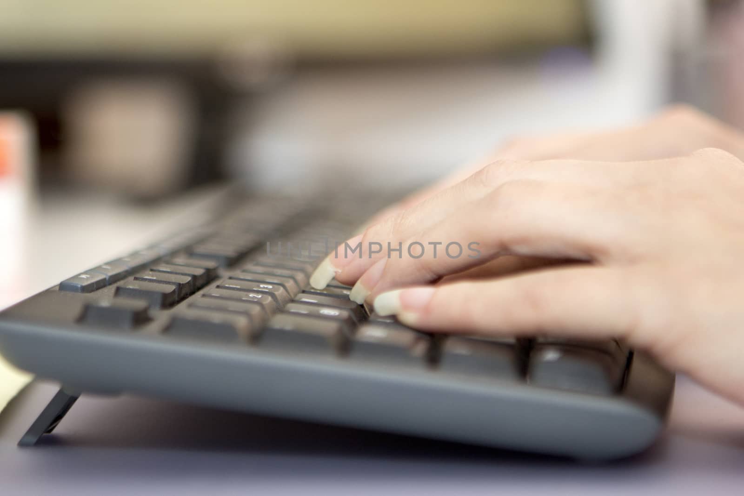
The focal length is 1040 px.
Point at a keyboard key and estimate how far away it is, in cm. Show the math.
Pixel: (575, 369)
Edges: (529, 362), (623, 375)
Span in pixels = √((623 − 529)² + (375 − 362)²) = 95 px
Actual span ≈ 1.7 cm
Distance from the camera = focal length × actual span / span in pixels = 1040 × 1.7 / 95 = 18.6 cm
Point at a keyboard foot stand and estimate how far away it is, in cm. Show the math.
Pixel: (49, 417)
Edges: (22, 446), (71, 393)
Span in pixels = √((71 − 22)² + (446 − 393)²) = 72 px
Actual span ≈ 1.4 cm
Distance from the camera = focal length × actual span / span in pixels = 1040 × 1.4 / 72 = 20.2 cm
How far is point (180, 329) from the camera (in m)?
0.192
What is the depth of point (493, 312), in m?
0.197
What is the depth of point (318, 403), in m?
0.188
